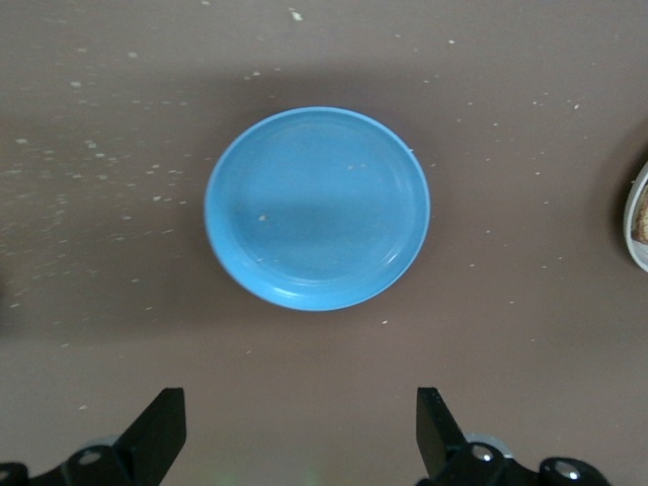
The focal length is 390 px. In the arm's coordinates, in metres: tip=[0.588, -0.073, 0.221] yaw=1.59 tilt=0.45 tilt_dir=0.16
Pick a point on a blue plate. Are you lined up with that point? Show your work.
Blue plate: at (316, 208)
Spot straight below the gripper: (298, 191)
Gap right in the image ~ 0.016 m
Gap up in the image ~ -0.017 m
Image right, in the arm's axes = (cos(yaw), sin(yaw)) = (cos(1.59), sin(1.59)) = (-0.019, 1.000)
Image up, in the arm's axes = (-sin(yaw), cos(yaw)) = (-1.000, -0.019)
Move = gap right * image right + gap up * image up = 0.016 * (-0.019, 1.000) + (-0.017) * (-1.000, -0.019) = (0.017, 0.016) m
Goal = tip + move = (0.588, -0.073) + (0.017, 0.016) = (0.605, -0.057) m
Length of the move = sqrt(0.017**2 + 0.016**2) = 0.023 m
Lined up (within 0.02 m)? 0.023 >= 0.02, so no
